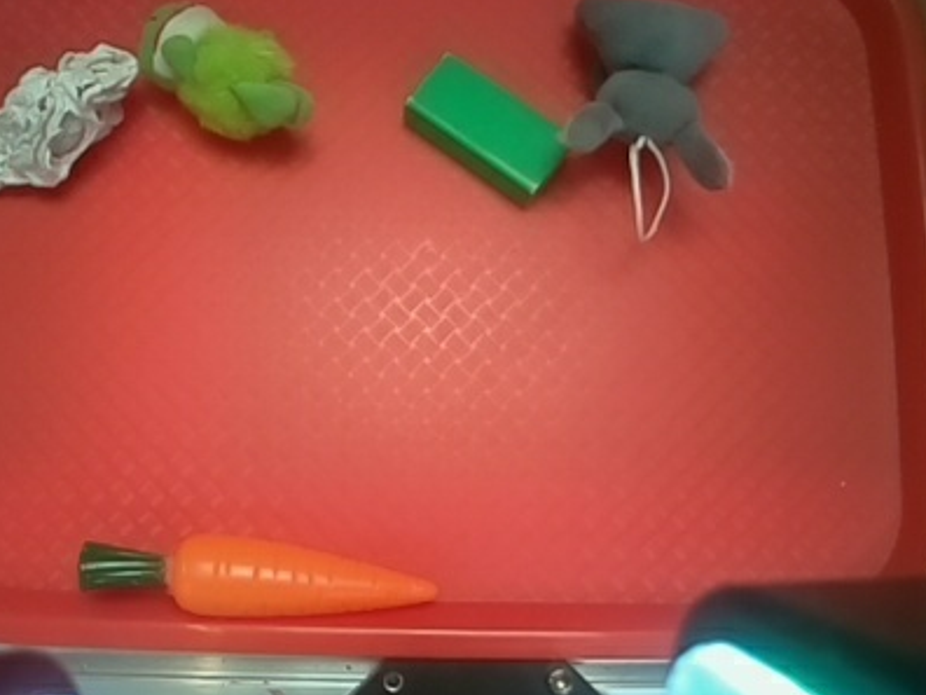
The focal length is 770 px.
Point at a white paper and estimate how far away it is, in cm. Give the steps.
Position in the image: (45, 115)
Edges: (24, 73), (79, 157)
Apparent size = √((79 − 24)² + (157 − 73)²) = 100 px
Real size ≈ 3.4 cm
Distance from the camera = focal length × real size ÷ apparent size = 770 × 3.4 ÷ 100 = 26.2 cm
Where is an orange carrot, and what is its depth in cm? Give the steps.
Position in the image: (258, 574)
Edges: (78, 564), (434, 596)
Apparent size = √((434 − 78)² + (596 − 564)²) = 357 px
Real size ≈ 12.8 cm
Distance from the camera = focal length × real size ÷ apparent size = 770 × 12.8 ÷ 357 = 27.6 cm
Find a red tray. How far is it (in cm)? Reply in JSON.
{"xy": [389, 422], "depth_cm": 29.5}
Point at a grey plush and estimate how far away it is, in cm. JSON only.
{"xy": [651, 83], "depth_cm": 27.6}
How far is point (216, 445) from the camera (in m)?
0.292
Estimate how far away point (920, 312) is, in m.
0.296
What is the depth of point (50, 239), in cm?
29.7
